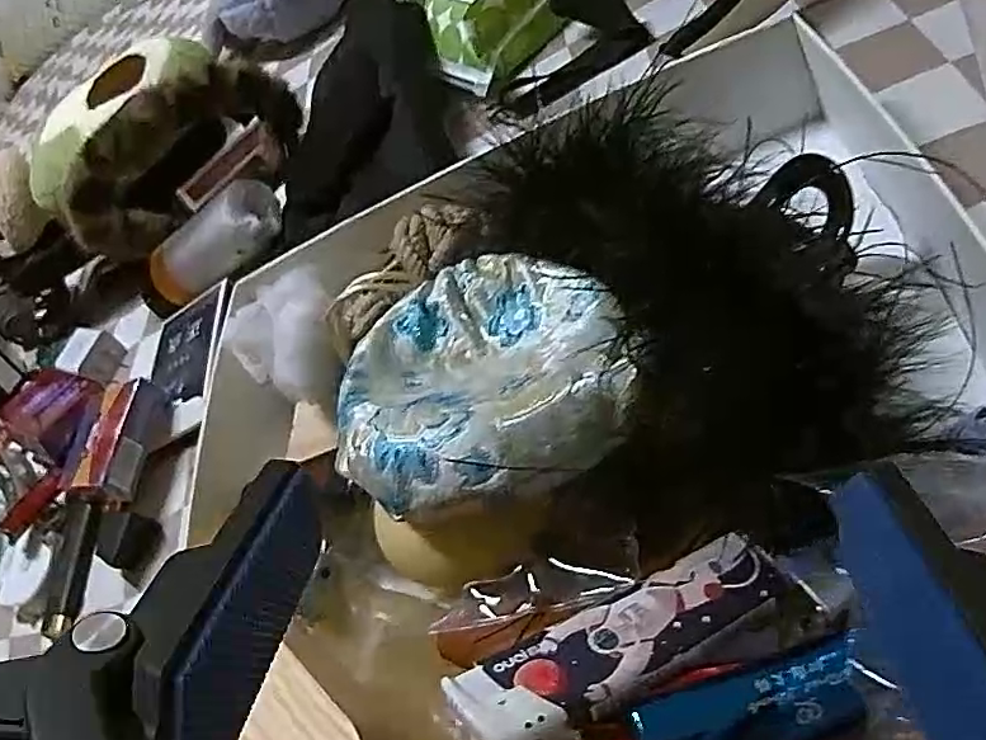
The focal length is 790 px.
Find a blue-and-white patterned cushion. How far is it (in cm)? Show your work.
Location: (484, 382)
Edges: (336, 417), (636, 348)
Span in pixels = √((636 - 336)² + (417 - 348)²) = 308 px
Actual span ≈ 8.2 cm
Distance from the camera = focal length × actual span / span in pixels = 790 × 8.2 / 308 = 21.0 cm
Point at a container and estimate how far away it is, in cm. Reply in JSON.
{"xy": [985, 255], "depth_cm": 18.3}
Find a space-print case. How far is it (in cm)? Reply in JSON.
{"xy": [642, 630], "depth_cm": 15.8}
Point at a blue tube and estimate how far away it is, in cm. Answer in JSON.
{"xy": [750, 712], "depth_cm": 14.4}
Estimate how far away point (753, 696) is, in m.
0.146
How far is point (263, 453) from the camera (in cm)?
28.9
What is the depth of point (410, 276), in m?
0.269
